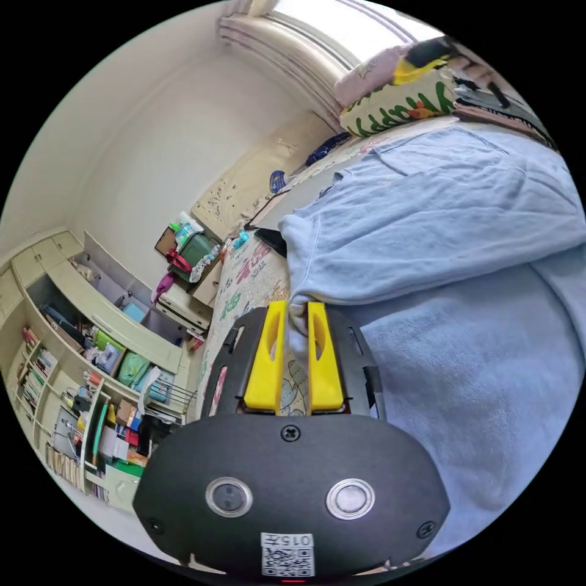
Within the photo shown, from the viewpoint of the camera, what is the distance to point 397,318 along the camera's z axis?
0.602 feet

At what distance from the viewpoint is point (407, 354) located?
0.500ft

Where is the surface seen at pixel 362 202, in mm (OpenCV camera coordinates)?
(185, -265, 411)

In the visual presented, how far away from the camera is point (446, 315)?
5.58 inches

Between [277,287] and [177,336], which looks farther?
[177,336]

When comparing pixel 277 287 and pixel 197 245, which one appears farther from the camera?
pixel 197 245

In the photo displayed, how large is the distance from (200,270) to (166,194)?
1884mm

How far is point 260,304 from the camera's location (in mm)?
539

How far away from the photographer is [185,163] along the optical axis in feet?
7.414

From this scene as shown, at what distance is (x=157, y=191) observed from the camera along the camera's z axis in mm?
2295

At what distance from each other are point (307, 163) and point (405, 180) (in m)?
3.108

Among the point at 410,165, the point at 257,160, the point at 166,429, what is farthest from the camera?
the point at 257,160

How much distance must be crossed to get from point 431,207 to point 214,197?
354.0 centimetres

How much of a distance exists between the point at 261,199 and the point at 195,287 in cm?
184.2

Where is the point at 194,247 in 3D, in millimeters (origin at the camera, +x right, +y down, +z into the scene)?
(-1765, -890, 2595)

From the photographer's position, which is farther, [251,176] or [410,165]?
[251,176]

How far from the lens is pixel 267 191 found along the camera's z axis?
284.8 centimetres

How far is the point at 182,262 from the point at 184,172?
6.030 ft

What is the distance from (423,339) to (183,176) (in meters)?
4.025

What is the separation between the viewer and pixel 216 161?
7.999 feet

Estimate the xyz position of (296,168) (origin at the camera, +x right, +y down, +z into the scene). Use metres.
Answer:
(0.012, -2.540, 2.782)

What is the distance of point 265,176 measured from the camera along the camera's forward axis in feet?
9.012

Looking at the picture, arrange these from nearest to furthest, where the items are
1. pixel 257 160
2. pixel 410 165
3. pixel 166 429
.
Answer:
pixel 410 165
pixel 166 429
pixel 257 160
